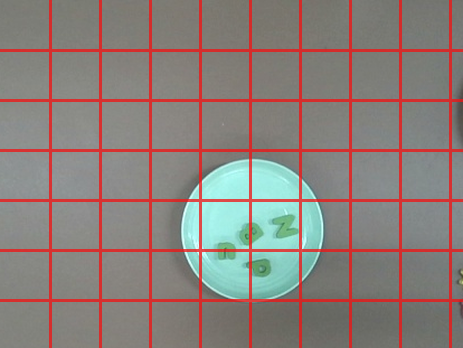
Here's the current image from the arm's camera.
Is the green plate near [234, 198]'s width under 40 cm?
yes

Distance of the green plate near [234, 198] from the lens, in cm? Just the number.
62.5

